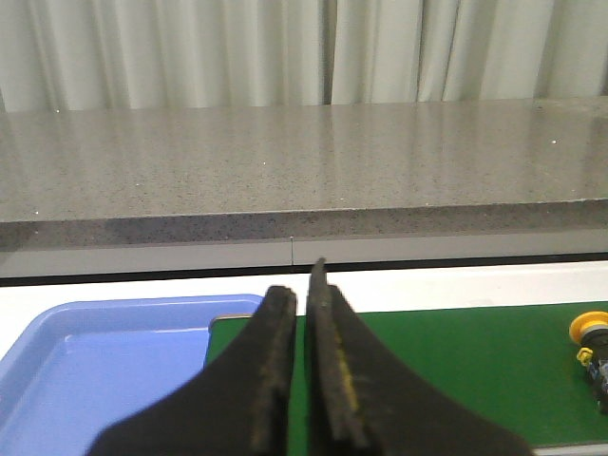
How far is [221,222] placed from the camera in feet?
1.964

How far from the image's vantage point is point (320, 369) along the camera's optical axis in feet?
0.273

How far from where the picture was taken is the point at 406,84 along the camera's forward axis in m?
1.132

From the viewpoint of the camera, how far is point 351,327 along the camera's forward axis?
9.3cm

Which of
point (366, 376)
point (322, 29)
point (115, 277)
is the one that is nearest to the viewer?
point (366, 376)

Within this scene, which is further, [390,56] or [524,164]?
[390,56]

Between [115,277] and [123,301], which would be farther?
[115,277]

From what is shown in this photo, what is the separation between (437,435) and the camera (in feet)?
0.201

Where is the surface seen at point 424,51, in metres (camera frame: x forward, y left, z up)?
(1.116, -0.284, 0.369)

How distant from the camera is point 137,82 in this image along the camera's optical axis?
1124 millimetres

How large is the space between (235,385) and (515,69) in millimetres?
1252

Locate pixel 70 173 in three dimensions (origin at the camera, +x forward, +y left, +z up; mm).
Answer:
(750, 374, 53)

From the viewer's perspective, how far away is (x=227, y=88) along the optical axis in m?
1.154

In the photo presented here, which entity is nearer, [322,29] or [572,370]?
[572,370]

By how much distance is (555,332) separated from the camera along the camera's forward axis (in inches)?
16.10

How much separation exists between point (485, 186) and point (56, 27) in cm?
97.0

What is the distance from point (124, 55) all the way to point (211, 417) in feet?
3.819

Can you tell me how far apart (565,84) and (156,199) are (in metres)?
1.062

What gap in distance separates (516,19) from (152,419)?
1257 millimetres

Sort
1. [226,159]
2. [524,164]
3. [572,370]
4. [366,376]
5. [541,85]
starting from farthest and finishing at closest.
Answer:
[541,85] → [226,159] → [524,164] → [572,370] → [366,376]

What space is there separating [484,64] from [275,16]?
1.735 feet

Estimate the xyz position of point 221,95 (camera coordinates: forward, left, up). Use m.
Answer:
(1.156, 0.205, 0.276)

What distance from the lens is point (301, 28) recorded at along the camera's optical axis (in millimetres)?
1074
